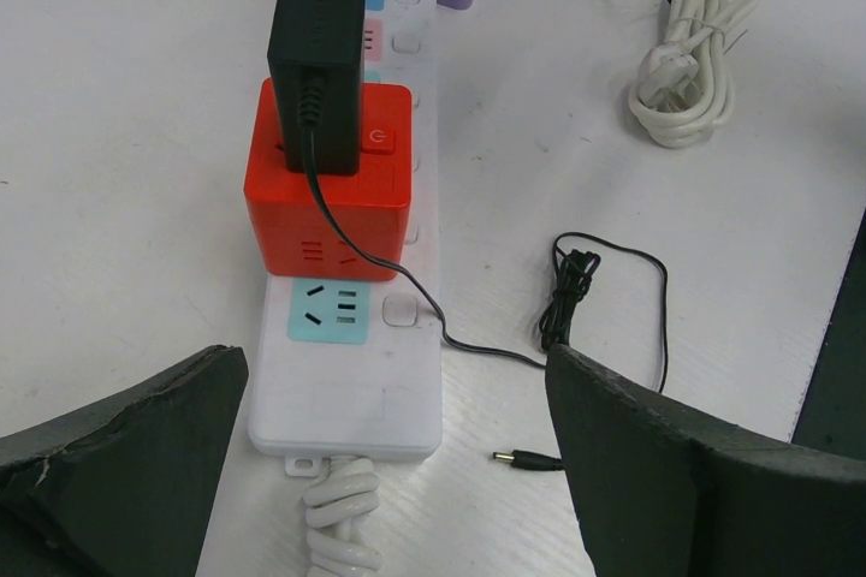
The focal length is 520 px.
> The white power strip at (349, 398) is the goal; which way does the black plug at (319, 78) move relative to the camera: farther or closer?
farther
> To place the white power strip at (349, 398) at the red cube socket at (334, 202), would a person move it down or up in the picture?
up
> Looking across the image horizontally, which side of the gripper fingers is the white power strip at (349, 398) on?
left
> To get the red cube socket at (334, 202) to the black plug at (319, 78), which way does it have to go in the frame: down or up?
up
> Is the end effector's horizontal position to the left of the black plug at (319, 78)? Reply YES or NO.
NO
